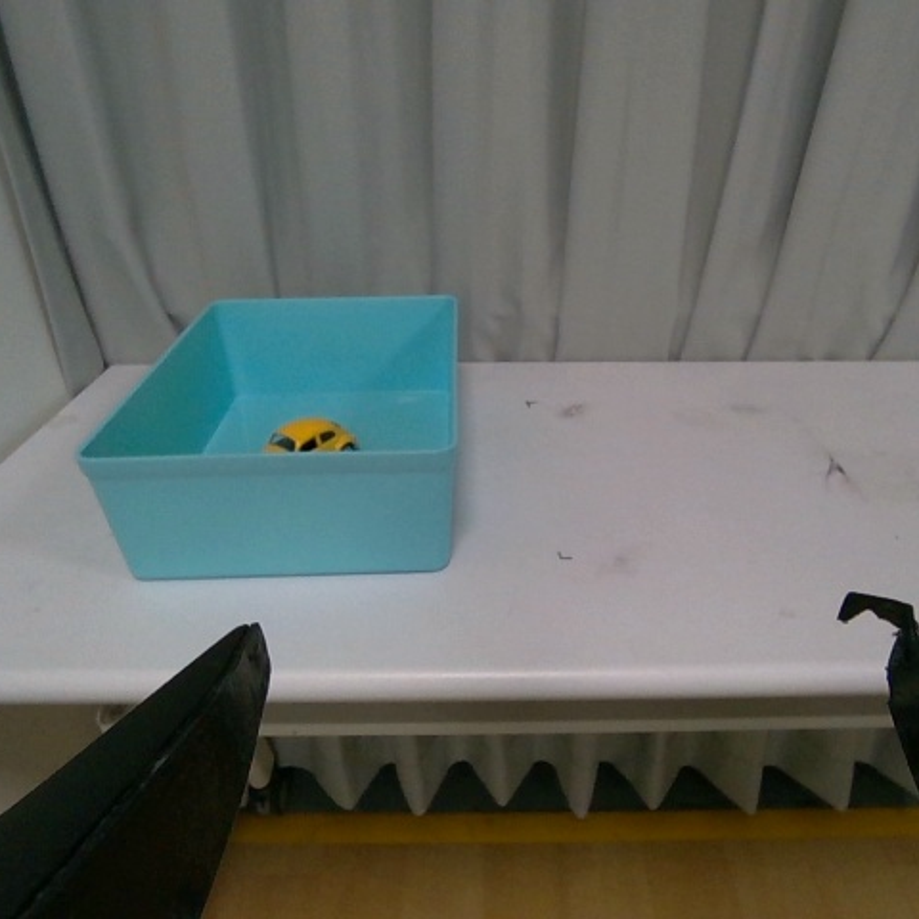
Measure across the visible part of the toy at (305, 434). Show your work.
Actual size ≈ 6.1 cm
Edges: (272, 436), (350, 433)
Size in pixels = √((350 − 272)² + (436 − 433)²) = 78 px
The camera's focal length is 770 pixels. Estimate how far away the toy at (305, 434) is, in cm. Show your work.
Distance from the camera = focal length × actual size / size in pixels = 770 × 6.1 / 78 = 60.2 cm
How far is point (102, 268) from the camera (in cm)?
72.0
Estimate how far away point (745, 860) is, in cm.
92.0
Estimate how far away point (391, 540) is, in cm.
48.4
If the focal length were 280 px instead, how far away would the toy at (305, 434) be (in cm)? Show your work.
Distance from the camera = focal length × actual size / size in pixels = 280 × 6.1 / 78 = 21.9 cm
